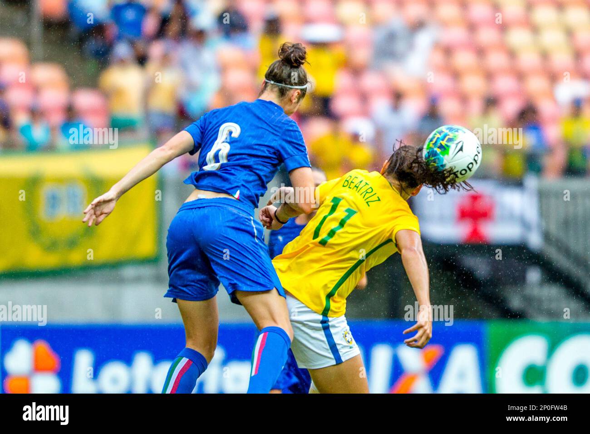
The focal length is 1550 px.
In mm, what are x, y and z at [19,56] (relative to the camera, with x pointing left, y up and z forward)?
(2717, 1576, 15266)

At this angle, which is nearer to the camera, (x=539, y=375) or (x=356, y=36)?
(x=539, y=375)

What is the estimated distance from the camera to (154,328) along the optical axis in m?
11.4

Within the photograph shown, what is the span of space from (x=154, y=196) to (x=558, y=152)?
4319 millimetres

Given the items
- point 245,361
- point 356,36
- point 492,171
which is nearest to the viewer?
point 245,361

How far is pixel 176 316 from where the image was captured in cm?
1282

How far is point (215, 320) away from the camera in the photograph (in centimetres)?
719

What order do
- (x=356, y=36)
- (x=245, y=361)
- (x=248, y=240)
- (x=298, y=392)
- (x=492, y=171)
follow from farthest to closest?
(x=356, y=36), (x=492, y=171), (x=245, y=361), (x=298, y=392), (x=248, y=240)

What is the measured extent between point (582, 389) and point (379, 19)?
6.80 meters

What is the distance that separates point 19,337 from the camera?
11414mm

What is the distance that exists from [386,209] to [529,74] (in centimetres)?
1111

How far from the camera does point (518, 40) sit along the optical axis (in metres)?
18.6

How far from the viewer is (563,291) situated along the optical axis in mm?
14047

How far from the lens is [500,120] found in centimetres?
1680

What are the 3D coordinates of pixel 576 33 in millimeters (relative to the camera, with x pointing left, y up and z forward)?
(-3423, 2229, 18859)

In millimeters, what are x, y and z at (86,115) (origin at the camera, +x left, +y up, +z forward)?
(1982, 966, 14758)

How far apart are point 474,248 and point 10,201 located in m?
4.05

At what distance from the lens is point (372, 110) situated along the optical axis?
1627 centimetres

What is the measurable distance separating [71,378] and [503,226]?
423 centimetres

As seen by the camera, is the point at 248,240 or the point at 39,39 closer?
the point at 248,240

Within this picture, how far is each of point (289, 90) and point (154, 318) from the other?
588 centimetres

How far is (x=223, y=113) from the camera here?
712 centimetres

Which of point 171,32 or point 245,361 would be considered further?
point 171,32
